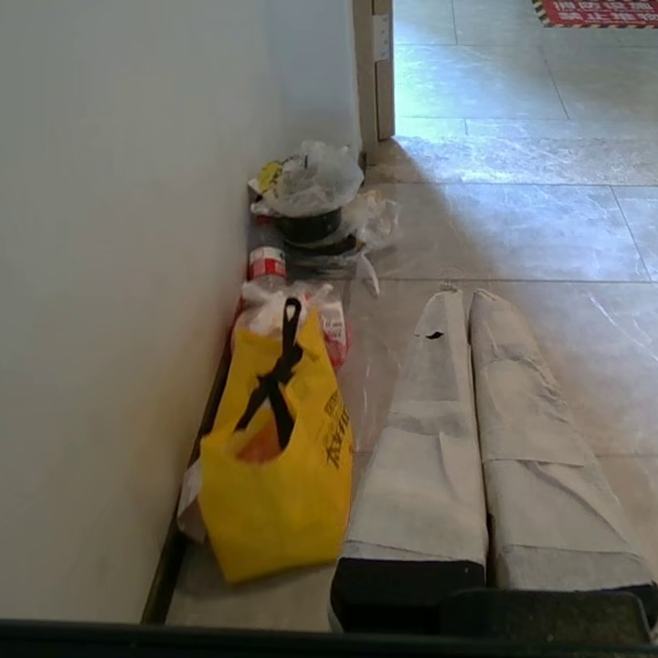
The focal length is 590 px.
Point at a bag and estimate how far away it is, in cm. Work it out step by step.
Location: (292, 414)
Endpoints: (271, 572), (280, 342)
Size in pixels = √((280 - 271)² + (572 - 342)²) = 230 px
Actual size ≈ 27.8 cm
Distance = focal length × actual size / size in pixels = 590 × 27.8 / 230 = 71.3 cm
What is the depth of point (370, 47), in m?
1.376
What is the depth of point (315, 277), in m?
1.188
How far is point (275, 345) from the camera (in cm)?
73.3
